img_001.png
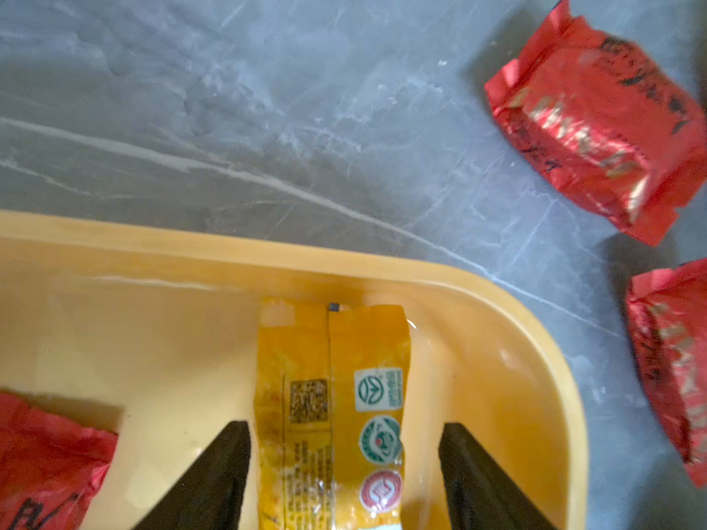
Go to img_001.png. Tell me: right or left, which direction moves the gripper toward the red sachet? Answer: right
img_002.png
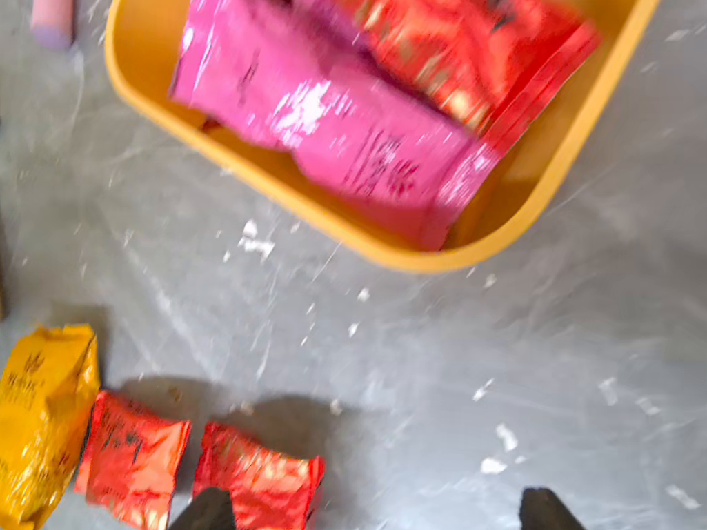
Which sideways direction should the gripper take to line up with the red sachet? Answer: right
